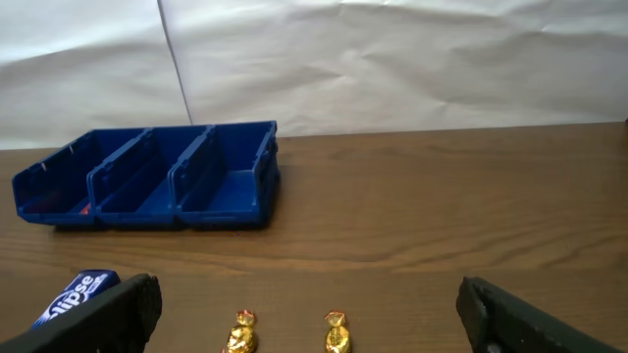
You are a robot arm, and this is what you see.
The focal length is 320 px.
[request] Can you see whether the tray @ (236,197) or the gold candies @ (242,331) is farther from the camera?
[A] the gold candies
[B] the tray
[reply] [B] the tray
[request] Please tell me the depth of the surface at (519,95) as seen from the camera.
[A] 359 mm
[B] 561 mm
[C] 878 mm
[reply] [B] 561 mm
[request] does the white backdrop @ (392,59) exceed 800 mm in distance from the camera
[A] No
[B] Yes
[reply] [A] No
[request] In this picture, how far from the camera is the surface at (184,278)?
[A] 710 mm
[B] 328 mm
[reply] [B] 328 mm
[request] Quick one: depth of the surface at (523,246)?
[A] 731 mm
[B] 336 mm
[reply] [B] 336 mm
